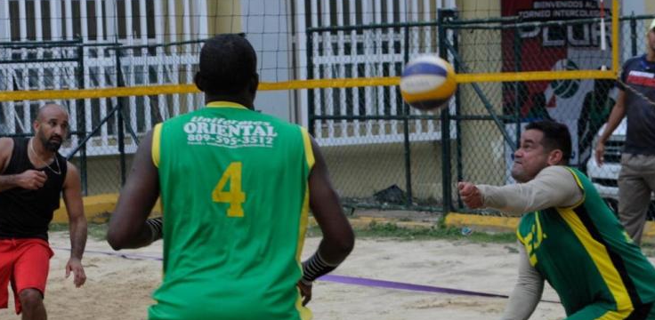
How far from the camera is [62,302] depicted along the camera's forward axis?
19995 millimetres

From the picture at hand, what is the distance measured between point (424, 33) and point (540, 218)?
24.6m

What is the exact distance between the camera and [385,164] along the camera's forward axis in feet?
114

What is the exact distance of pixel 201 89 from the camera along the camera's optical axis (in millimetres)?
8774

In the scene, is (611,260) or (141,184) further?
(611,260)

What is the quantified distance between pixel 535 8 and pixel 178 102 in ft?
20.9

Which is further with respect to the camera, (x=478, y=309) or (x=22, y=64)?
(x=22, y=64)

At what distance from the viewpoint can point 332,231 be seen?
857 centimetres

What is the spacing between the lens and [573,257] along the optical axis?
1059 centimetres

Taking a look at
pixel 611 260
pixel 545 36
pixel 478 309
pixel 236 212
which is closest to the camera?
pixel 236 212

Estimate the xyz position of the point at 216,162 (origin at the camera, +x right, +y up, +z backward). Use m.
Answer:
(-0.33, -0.01, -8.28)

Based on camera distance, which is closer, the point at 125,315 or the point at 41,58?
the point at 125,315

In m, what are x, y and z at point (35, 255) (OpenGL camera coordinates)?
(-1.59, -0.52, -15.02)

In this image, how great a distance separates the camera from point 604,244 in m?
10.5

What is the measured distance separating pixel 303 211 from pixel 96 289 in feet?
41.8

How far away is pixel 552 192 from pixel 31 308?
196 inches

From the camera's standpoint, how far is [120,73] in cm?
2966

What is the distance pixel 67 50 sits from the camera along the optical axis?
103ft

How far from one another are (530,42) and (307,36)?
6.67 m

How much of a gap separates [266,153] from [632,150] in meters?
12.0

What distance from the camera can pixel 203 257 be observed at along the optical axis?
825 cm

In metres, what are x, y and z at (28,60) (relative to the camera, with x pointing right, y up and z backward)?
(-3.17, 1.06, -29.30)

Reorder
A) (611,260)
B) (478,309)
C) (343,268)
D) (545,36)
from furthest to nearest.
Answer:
(545,36) → (343,268) → (478,309) → (611,260)
